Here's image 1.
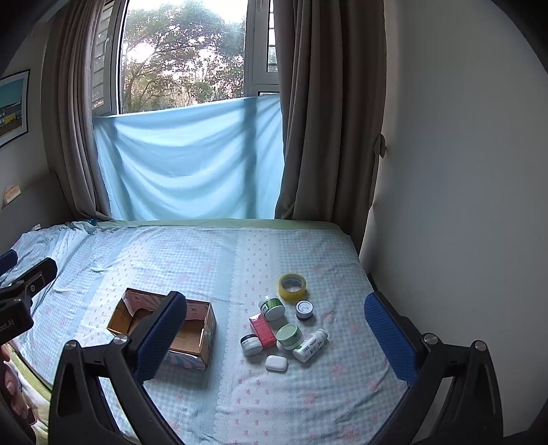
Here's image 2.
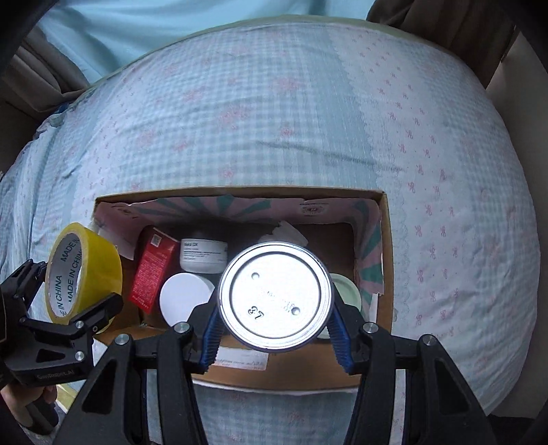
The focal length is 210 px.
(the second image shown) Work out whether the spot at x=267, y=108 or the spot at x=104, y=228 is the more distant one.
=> The spot at x=267, y=108.
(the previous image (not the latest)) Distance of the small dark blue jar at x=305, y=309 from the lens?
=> 596 mm.
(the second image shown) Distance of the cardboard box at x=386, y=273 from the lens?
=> 143 mm.
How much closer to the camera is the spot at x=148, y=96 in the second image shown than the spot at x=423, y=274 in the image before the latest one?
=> 271 mm.
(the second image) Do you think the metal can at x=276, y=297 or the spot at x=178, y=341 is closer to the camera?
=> The spot at x=178, y=341.
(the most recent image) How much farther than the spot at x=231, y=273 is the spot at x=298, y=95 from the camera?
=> 177 mm.
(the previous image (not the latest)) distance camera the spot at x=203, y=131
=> 989 mm.
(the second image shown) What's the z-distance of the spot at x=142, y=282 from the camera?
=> 212 mm.
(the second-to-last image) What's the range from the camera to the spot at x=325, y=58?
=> 623 mm.
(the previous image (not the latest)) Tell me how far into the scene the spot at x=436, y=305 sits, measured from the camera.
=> 495 mm.
